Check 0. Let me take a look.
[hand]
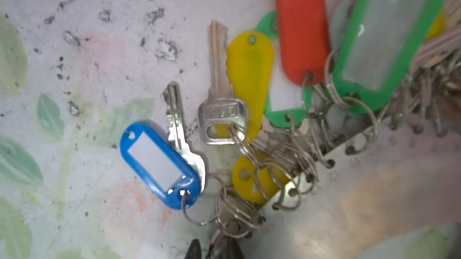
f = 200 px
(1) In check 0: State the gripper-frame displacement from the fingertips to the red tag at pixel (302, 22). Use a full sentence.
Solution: The three-part move needed to put the fingertips on the red tag at pixel (302, 22) is 3.9 cm right, 8.9 cm up and 3.5 cm forward.
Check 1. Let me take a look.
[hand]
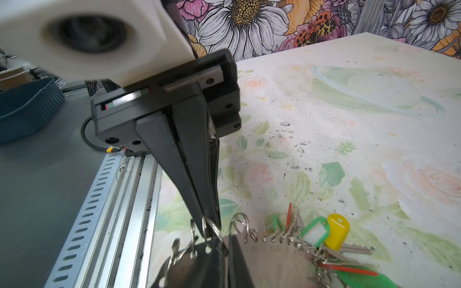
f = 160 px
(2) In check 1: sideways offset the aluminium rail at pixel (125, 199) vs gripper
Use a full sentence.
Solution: To be in line with the aluminium rail at pixel (125, 199), the fingertips should slide 16.1 cm left.
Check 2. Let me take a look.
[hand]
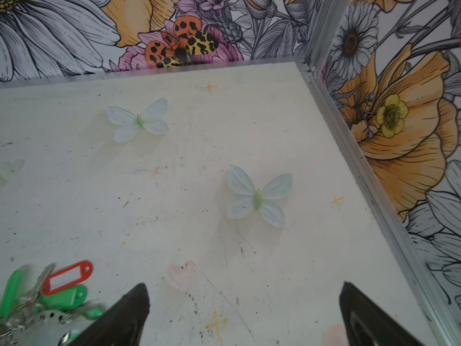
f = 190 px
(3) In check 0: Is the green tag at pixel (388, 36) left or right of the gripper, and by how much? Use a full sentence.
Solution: The left/right gap between the gripper fingers and the green tag at pixel (388, 36) measures 6.8 cm right.
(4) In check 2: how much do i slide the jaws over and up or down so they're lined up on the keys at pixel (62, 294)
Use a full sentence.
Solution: Aligning the claw with the keys at pixel (62, 294) in the gripper frame takes 20.7 cm left and 12.0 cm down.
